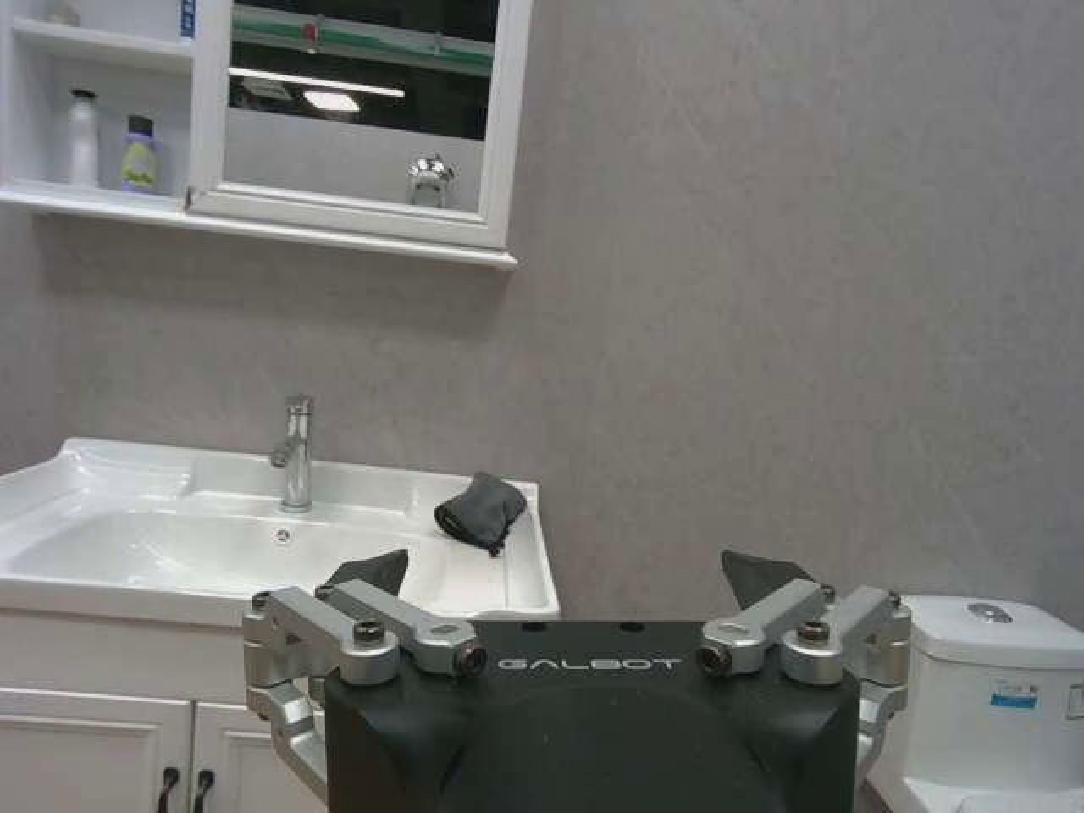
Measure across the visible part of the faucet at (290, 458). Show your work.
Physical span ~ 18.5 cm
Opposite edges: (289, 512), (293, 395)
Apparent span = sqrt((293 - 289)**2 + (512 - 395)**2) = 117 px
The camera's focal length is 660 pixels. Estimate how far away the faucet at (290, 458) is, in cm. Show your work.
Distance = focal length * physical span / apparent span = 660 * 18.5 / 117 = 104.4 cm
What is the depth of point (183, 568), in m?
0.965
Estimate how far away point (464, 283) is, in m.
1.047
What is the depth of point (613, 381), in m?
1.075
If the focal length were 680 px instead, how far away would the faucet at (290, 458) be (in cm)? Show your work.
Distance = focal length * physical span / apparent span = 680 * 18.5 / 117 = 107.5 cm
